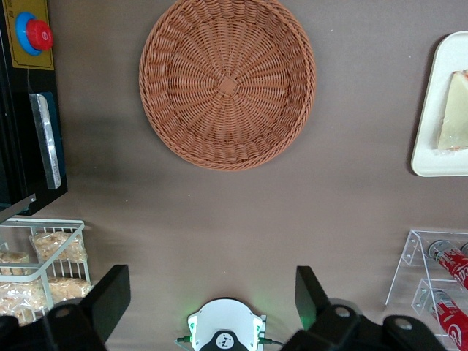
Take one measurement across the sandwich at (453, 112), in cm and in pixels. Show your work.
Physical size ≈ 14.3 cm
Opposite edges: (453, 74), (453, 150)
Size in pixels = 150 − 74 = 76 px
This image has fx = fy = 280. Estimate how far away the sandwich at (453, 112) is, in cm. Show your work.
Distance = focal length × physical size / size in pixels = 280 × 14.3 / 76 = 52.7 cm
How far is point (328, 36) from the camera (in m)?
0.490
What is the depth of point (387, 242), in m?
0.644
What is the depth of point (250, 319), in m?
0.683
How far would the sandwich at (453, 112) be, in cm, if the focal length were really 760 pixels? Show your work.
Distance = focal length × physical size / size in pixels = 760 × 14.3 / 76 = 143.0 cm
